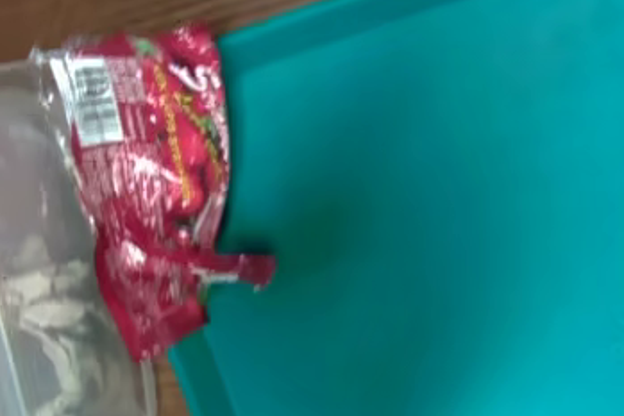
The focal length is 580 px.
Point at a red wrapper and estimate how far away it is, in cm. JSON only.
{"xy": [133, 88], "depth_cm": 22.0}
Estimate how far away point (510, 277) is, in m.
0.25
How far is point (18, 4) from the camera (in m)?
0.26
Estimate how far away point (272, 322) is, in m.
0.28
